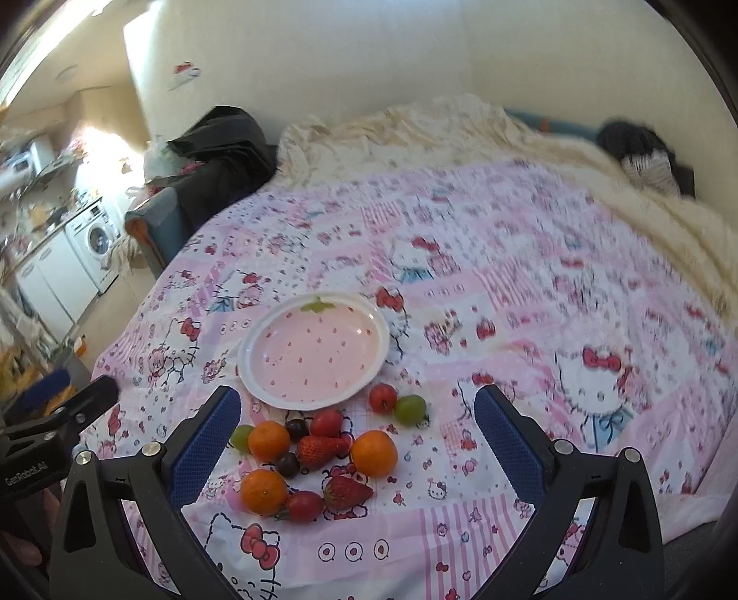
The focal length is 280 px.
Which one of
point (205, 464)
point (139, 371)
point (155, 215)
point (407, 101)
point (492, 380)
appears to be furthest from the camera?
point (407, 101)

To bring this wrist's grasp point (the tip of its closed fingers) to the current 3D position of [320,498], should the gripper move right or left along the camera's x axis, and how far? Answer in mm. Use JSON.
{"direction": "left", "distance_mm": 34}

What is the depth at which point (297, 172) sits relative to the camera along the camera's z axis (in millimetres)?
1143

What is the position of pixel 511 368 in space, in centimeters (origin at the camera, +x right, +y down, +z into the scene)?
(17.0, 6.8, 27.7)

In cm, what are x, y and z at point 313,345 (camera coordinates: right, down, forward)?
(-6.0, 5.3, 38.5)

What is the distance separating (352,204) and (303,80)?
115.7 centimetres

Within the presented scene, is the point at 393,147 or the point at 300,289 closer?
the point at 300,289

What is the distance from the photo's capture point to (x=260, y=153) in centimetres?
111.9

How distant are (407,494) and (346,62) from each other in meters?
1.806

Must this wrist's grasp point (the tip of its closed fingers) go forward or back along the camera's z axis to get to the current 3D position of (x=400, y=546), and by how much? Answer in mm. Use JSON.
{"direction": "forward", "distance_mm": 32}

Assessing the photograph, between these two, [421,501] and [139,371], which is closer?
[421,501]

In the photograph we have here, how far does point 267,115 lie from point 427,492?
1.752 meters

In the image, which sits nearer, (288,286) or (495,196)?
(288,286)

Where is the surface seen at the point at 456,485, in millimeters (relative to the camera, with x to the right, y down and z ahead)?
(85, 153, 199)

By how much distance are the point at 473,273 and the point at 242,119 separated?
132.5 cm

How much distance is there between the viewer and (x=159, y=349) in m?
0.384

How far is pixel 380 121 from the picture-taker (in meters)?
1.247

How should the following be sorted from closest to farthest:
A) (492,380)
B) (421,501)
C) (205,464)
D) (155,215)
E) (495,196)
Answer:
(205,464)
(421,501)
(492,380)
(155,215)
(495,196)

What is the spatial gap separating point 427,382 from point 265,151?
1.310 m

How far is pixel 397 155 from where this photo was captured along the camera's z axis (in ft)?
3.576

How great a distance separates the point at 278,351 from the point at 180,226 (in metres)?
0.503

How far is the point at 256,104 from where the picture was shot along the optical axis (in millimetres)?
1241

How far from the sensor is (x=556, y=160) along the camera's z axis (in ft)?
2.236

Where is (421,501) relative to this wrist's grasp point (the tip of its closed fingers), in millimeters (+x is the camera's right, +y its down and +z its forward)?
(53, 126, 65)

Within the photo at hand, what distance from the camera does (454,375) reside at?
29.3 centimetres

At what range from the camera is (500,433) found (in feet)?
0.283

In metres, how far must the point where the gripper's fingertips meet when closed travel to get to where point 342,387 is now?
0.207
